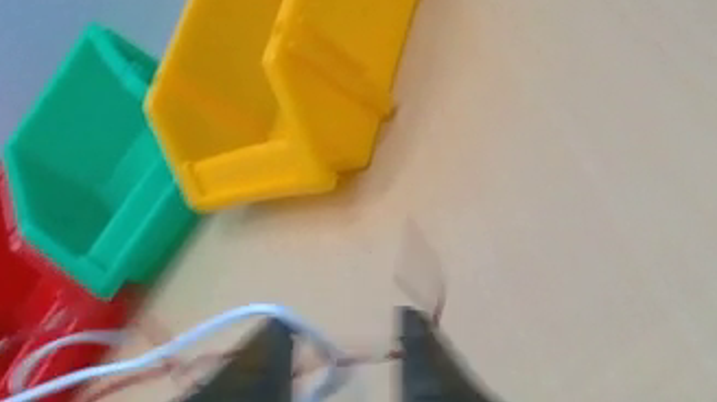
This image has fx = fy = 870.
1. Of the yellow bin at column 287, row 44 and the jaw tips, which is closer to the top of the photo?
The yellow bin at column 287, row 44 is closer to the top edge than the jaw tips.
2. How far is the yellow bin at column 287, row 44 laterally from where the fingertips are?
For the yellow bin: 3.4 centimeters left.
